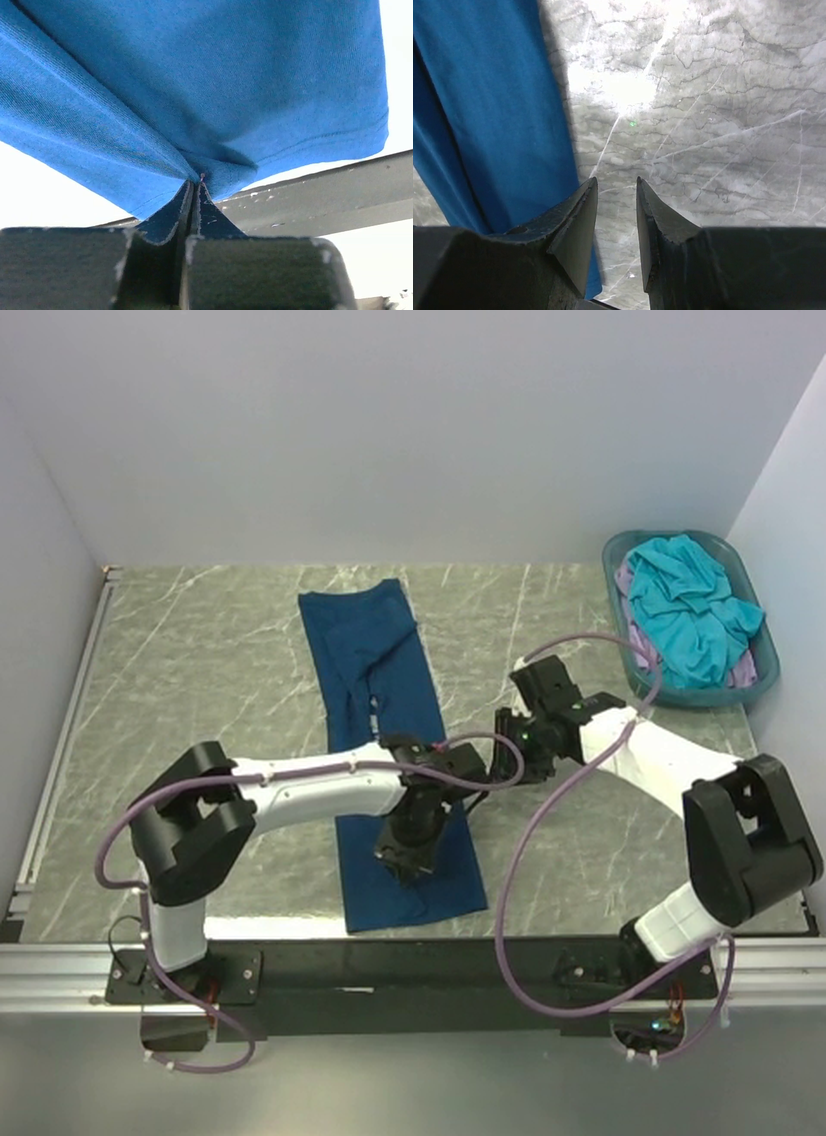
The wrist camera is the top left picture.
Seen from the camera, the spot at x=75, y=49 lies at a depth of 12 cm.
A straight line from the spot at x=75, y=49 to the blue cloth at pixel x=226, y=84 would be 7 cm long.
The camera depth at the blue cloth at pixel x=226, y=84 is 13 cm.
The spot at x=388, y=16 lies at roughly 11 cm from the camera.
In this image, the depth of the spot at x=126, y=42 is roughly 11 cm.
The camera sees the spot at x=90, y=88 at a depth of 12 cm.
From the lens, the spot at x=303, y=35 is about 11 cm away.
